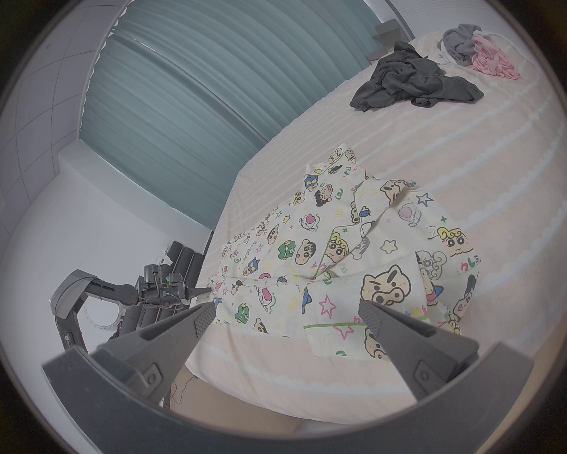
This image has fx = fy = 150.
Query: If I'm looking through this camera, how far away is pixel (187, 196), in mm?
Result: The distance between the lens and pixel (187, 196) is 1910 mm.
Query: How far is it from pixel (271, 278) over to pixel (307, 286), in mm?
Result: Taking depth into account, pixel (271, 278) and pixel (307, 286) are 103 mm apart.
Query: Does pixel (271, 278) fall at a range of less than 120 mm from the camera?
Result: no
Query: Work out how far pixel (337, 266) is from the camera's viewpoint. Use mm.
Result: Seen from the camera, pixel (337, 266) lies at a depth of 228 mm.
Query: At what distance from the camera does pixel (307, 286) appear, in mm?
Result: Relative to the camera, pixel (307, 286) sits at a depth of 210 mm.
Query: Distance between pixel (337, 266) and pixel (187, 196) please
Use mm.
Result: In the real scene, pixel (337, 266) and pixel (187, 196) are separated by 2266 mm, point to point.
